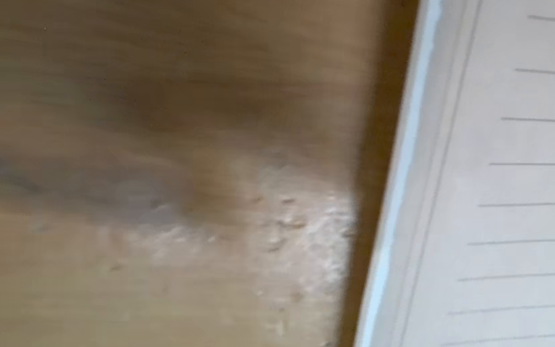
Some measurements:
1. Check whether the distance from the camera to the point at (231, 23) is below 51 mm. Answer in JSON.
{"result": false}
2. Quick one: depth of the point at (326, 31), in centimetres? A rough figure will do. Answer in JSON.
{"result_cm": 10}
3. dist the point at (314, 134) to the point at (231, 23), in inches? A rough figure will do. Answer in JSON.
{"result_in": 1}
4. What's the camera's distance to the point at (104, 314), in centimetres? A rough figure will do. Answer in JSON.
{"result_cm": 12}
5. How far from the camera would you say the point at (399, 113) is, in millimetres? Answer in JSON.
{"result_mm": 103}
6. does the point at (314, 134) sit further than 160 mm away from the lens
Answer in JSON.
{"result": false}
